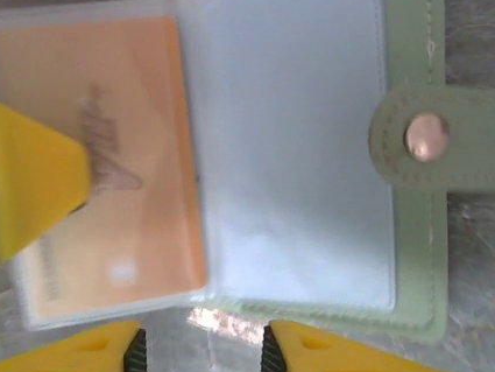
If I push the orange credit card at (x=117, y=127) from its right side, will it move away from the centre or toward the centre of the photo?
away from the centre
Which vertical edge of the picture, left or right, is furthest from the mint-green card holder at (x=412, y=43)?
left
